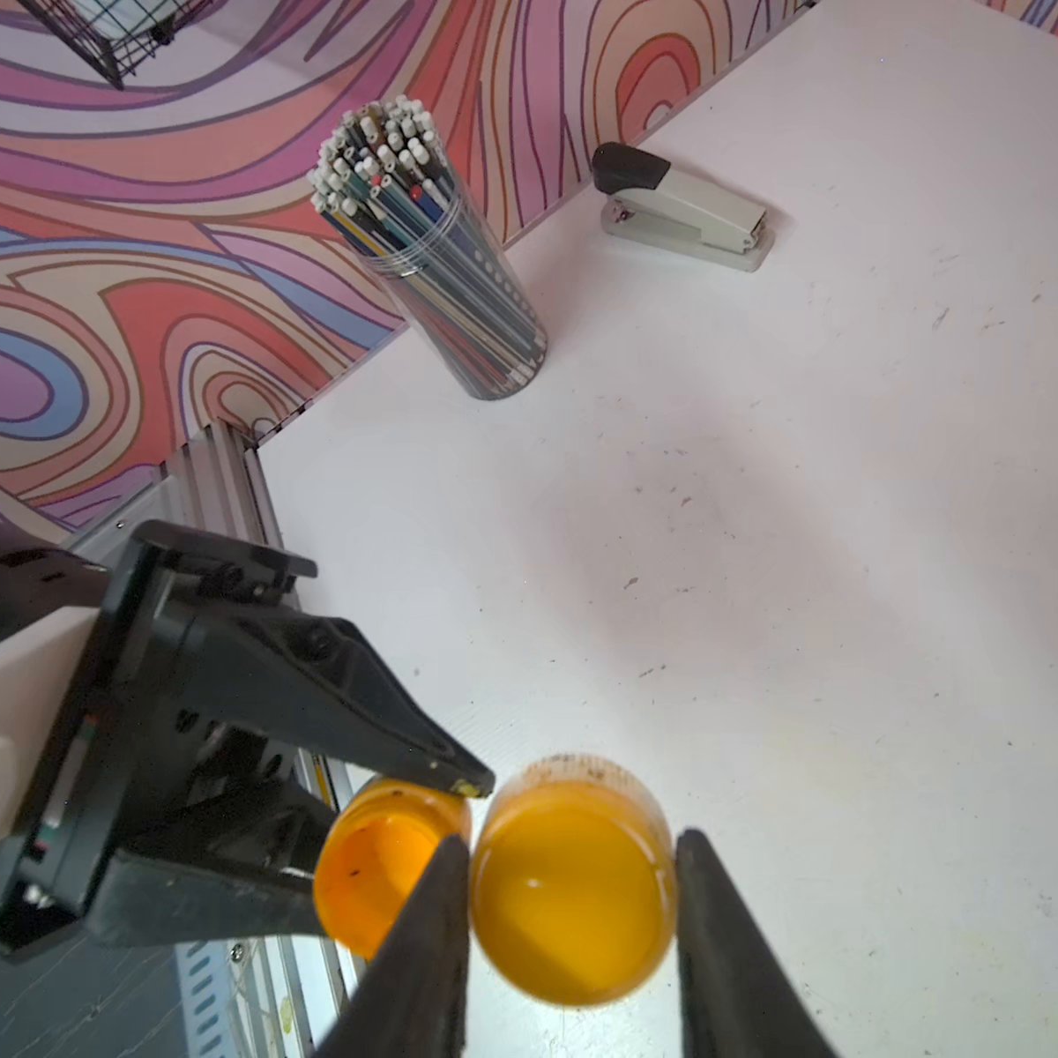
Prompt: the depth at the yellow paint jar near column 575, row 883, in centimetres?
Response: Approximately 8.8 centimetres.

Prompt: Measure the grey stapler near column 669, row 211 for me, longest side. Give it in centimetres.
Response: It's about 14.8 centimetres long.

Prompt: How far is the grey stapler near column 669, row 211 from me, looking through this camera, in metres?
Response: Estimated at 0.457 metres.

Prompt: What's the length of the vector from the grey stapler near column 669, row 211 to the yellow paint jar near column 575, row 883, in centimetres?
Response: About 46.6 centimetres apart.

